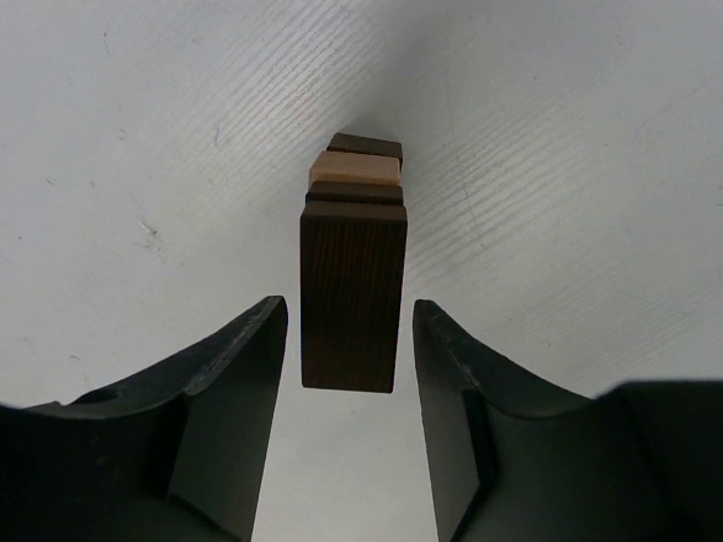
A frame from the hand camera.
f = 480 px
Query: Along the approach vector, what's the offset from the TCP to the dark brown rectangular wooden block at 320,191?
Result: To be level with the dark brown rectangular wooden block at 320,191, the gripper must still advance 2.6 cm.
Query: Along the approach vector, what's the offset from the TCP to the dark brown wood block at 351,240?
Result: To be level with the dark brown wood block at 351,240, the gripper must still advance 0.7 cm.
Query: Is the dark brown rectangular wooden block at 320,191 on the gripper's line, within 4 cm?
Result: yes
